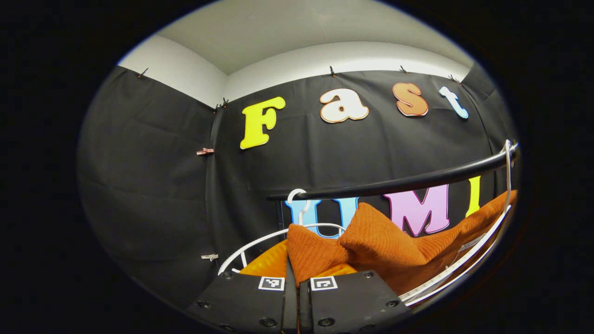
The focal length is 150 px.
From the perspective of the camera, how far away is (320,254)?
0.093 meters

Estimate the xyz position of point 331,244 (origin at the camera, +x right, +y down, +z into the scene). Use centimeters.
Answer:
(2.8, 6.9, 10.3)

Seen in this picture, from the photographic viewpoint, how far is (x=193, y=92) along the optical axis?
3.387ft

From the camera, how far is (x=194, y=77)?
103.2 centimetres

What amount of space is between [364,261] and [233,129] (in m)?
1.001

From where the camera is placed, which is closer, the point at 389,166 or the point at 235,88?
the point at 389,166

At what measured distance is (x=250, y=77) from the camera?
4.630ft

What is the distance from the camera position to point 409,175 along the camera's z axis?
0.474 meters

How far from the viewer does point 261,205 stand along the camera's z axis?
68.3 cm

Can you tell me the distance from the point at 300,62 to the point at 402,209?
1.655 m

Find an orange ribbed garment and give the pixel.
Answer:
(380, 241)

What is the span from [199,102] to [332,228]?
126.9cm

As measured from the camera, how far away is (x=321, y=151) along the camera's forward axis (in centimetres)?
64.4

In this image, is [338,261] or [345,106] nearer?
[338,261]

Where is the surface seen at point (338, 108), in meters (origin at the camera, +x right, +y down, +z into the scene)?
(0.212, -0.347, 0.668)

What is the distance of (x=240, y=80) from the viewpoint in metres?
1.464

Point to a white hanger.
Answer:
[273, 234]

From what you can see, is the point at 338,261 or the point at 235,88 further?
the point at 235,88

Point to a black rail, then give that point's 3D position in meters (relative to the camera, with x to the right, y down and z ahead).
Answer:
(395, 184), at (0.121, 0.022, 0.153)

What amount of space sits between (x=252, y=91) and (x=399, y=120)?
1.377 meters
